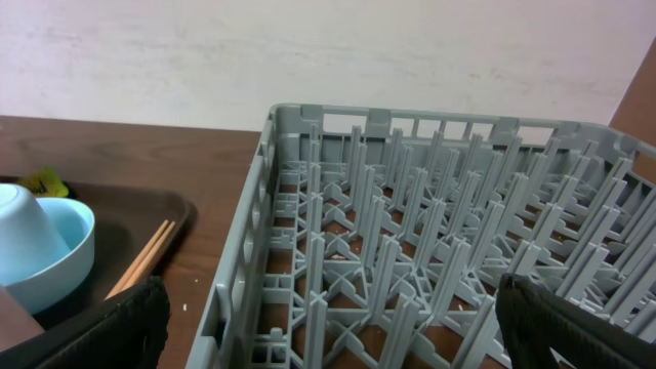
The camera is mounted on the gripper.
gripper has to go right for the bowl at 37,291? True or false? false
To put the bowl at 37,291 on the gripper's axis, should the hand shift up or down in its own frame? Move the gripper down.
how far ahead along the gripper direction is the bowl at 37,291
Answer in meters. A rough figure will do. Something like 0.12 meters.
